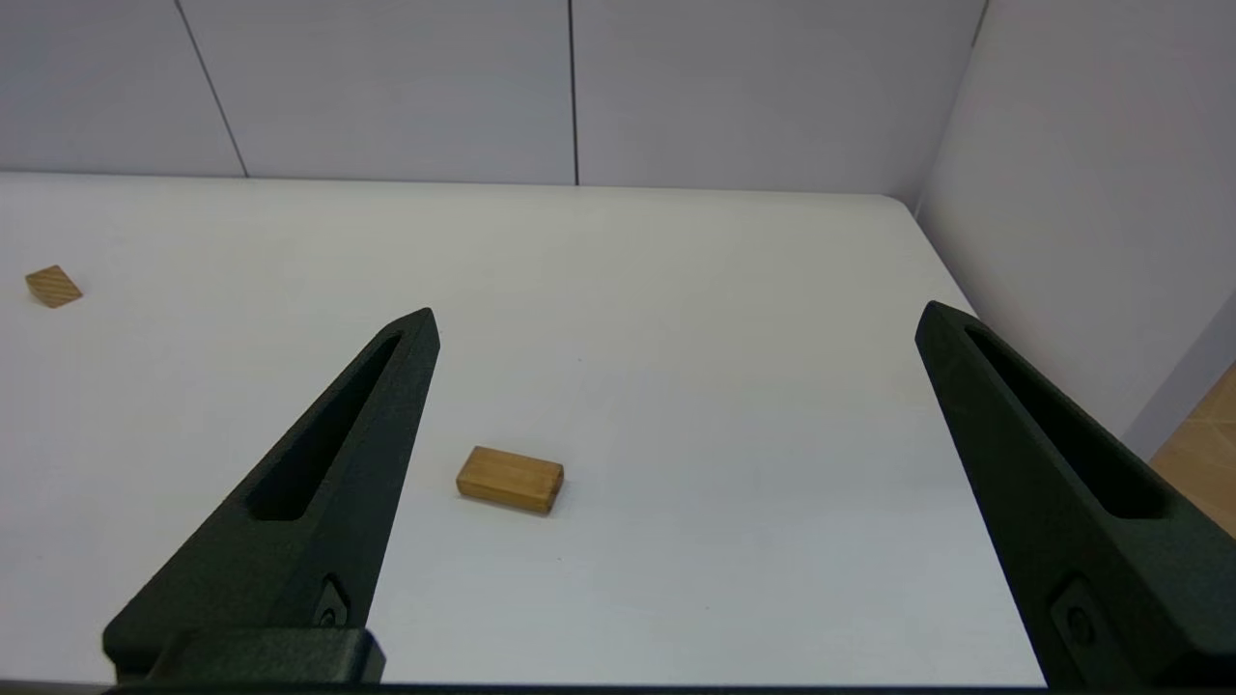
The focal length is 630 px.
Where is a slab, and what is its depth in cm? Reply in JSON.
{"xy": [510, 479], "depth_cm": 34.0}
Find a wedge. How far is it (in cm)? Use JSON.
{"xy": [52, 286], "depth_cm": 50.6}
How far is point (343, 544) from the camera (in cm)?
7.9
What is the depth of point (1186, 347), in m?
0.331
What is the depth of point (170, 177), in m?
0.693
